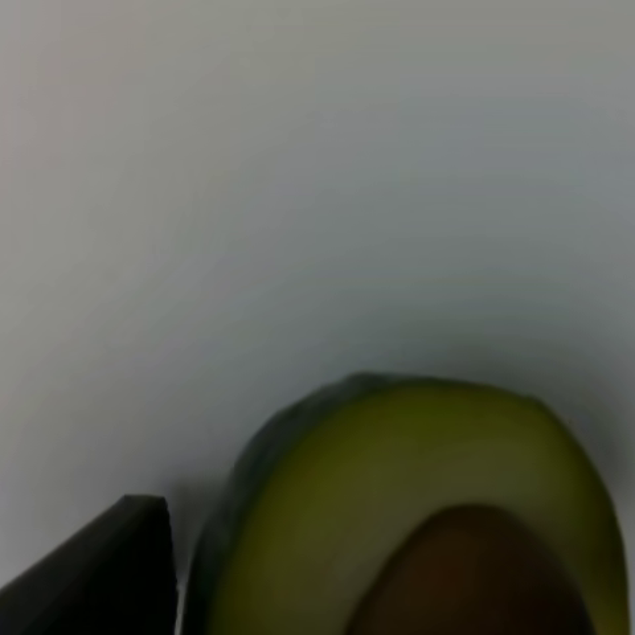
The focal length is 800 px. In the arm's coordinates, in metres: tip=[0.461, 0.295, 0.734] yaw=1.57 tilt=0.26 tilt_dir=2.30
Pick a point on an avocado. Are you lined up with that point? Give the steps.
Avocado: pixel (413, 491)
Where the gripper would land: (428, 518)
Gap right in the picture: about -0.007 m
Gap up in the picture: about 0.014 m
Picture right, in the arm's axes = (cos(yaw), sin(yaw)) = (cos(1.57), sin(1.57)) = (0.001, 1.000)
Picture up, in the arm's axes = (-sin(yaw), cos(yaw)) = (-1.000, 0.001)
Move = gap right * picture right + gap up * picture up = -0.007 * (0.001, 1.000) + 0.014 * (-1.000, 0.001) = (-0.014, -0.007) m
New position = tip + move = (0.461, 0.295) + (-0.014, -0.007) = (0.447, 0.288) m
Distance to move = sqrt((-0.014)^2 + (-0.007)^2) = 0.016 m
Lined up (within 0.02 m)? 0.016 < 0.02, so yes
